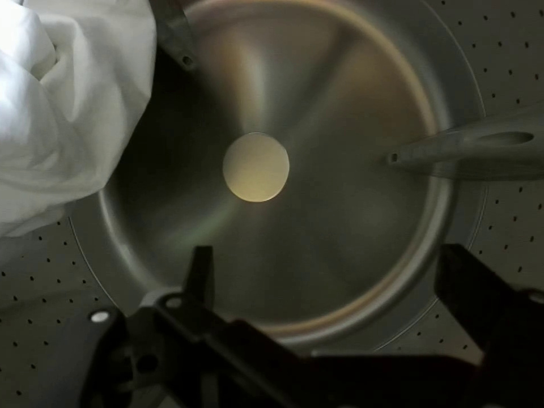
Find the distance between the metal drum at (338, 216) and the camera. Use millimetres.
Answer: Depth: 467 millimetres.
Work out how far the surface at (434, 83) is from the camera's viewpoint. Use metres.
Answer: Somewhere near 0.428 metres.
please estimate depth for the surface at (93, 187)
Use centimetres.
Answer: 31.6 centimetres.
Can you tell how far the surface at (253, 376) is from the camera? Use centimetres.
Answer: It's about 8.1 centimetres away.
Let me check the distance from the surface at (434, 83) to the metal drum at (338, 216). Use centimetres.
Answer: Around 16.7 centimetres.
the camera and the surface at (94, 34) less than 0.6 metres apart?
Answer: yes
